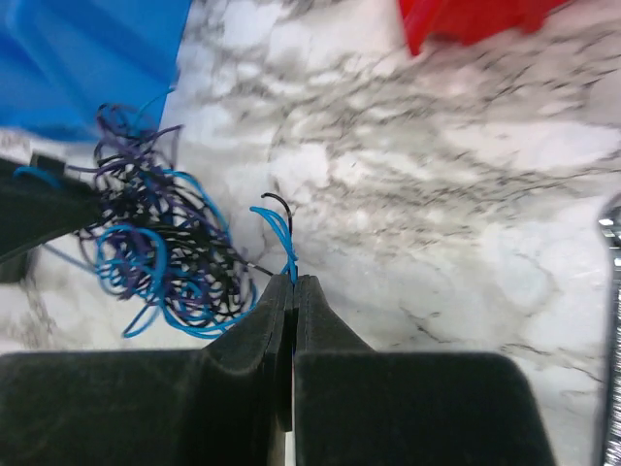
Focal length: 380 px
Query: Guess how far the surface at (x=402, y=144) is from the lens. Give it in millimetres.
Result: About 209 mm
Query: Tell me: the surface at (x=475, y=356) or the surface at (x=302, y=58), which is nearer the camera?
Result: The surface at (x=475, y=356)
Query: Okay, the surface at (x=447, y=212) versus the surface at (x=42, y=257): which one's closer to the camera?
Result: The surface at (x=447, y=212)
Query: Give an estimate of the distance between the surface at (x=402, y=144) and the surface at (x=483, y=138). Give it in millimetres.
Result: About 41 mm
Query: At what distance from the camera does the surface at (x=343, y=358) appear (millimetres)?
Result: About 33 mm
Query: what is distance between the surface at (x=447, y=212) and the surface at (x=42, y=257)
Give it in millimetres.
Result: About 368 mm
